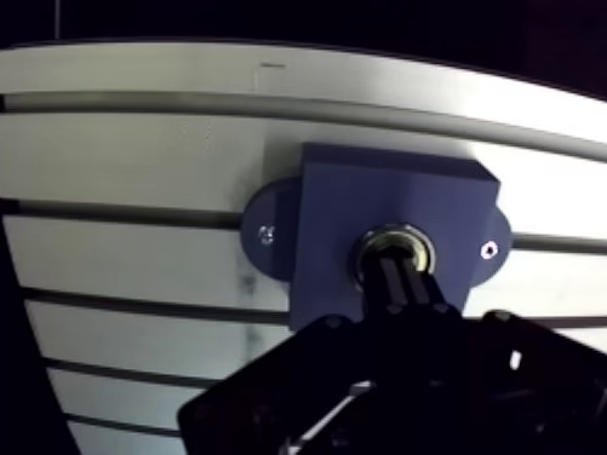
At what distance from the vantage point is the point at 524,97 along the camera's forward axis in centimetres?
17.3

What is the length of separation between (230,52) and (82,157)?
0.254 feet

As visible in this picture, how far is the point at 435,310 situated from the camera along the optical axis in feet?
0.442

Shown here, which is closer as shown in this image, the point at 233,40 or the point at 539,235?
the point at 233,40

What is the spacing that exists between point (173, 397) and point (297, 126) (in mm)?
169

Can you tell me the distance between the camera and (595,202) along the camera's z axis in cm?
19.6

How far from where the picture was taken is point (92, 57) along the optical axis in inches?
6.38

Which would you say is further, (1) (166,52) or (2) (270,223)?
(2) (270,223)

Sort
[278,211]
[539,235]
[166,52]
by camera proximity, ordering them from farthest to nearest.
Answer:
[539,235], [278,211], [166,52]

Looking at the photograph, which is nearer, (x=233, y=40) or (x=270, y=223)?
(x=233, y=40)

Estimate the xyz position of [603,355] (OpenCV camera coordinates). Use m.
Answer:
(0.084, 0.036, 0.106)

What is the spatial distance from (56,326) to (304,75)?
7.14 inches

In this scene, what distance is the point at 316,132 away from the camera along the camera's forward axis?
0.180 metres

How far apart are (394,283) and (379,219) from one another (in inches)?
1.06

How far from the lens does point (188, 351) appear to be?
230 millimetres

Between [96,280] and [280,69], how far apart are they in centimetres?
13.1

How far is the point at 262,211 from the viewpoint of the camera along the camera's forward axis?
7.26 inches

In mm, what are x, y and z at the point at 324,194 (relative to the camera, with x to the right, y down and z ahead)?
(7, -12, 165)

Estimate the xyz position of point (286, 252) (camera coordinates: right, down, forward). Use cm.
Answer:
(-0.7, 1.0, 19.1)

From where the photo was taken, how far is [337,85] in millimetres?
171

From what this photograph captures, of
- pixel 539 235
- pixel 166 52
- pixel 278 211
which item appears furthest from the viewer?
pixel 539 235

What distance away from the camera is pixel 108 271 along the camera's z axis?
20.6cm

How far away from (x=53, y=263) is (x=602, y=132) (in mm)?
268
